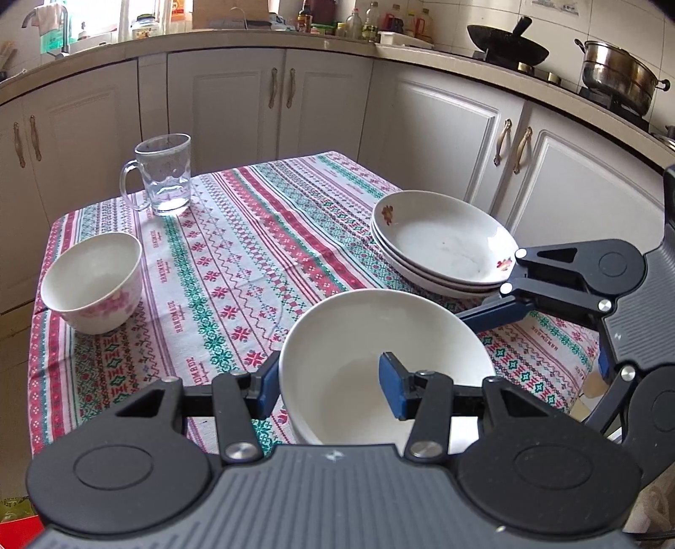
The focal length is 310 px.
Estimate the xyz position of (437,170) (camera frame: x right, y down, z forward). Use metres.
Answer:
(0.343, -0.378, 0.958)

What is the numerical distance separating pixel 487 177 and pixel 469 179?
0.069 m

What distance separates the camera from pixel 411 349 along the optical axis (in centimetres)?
17.9

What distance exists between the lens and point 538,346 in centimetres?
27.7

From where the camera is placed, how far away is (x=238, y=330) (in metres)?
0.262

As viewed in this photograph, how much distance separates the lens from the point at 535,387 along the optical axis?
0.237 meters

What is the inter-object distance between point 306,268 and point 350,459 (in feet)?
0.931

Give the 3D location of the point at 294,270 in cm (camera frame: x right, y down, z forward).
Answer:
(-4.2, -1.5, 32.8)

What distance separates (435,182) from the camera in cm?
98.4

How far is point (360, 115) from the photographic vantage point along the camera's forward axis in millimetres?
1128

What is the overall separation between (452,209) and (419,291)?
14.9cm

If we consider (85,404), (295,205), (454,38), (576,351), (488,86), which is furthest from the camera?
(454,38)

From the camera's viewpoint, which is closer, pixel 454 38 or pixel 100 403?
pixel 100 403

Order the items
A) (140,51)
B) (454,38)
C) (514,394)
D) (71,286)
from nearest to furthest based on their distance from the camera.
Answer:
(514,394)
(71,286)
(140,51)
(454,38)

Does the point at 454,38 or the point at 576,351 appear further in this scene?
the point at 454,38

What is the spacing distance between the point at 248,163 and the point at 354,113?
0.463 meters

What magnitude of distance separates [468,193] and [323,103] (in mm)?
604

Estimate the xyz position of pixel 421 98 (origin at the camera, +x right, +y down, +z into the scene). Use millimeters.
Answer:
(293, -622, 894)

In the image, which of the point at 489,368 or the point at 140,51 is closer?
the point at 489,368

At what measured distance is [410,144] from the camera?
3.331 feet

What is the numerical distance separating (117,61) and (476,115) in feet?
3.363

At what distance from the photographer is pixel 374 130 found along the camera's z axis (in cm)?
113.0

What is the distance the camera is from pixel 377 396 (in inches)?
6.69
